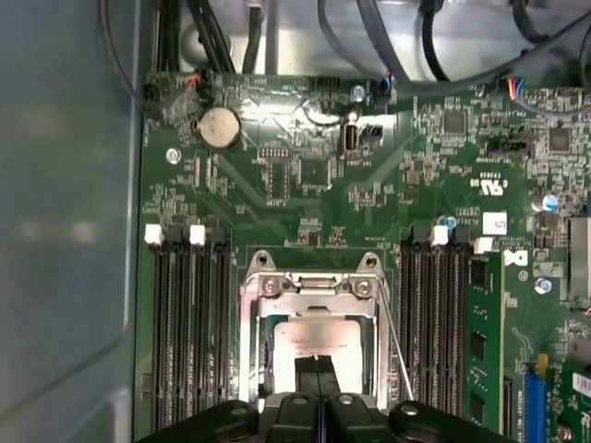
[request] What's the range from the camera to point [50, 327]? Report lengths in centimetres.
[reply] about 11.9 centimetres
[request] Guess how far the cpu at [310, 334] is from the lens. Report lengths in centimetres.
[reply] about 17.9 centimetres
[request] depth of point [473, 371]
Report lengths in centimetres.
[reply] about 17.7 centimetres
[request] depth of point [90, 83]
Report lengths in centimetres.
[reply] about 14.1 centimetres
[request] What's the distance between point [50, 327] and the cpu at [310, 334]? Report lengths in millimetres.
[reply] about 108 millimetres
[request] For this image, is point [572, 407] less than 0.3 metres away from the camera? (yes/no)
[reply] yes
